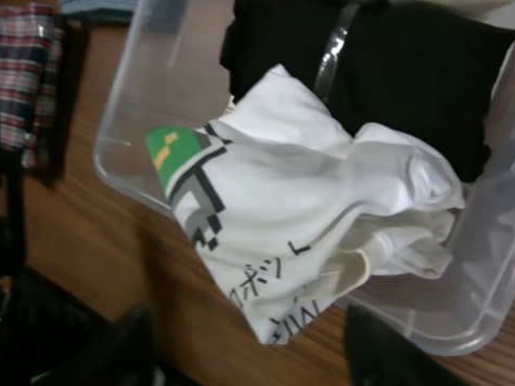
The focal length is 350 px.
the container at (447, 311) left/right of gripper: Right.
approach-axis distance from the gripper tips to the container: 6.5 cm.
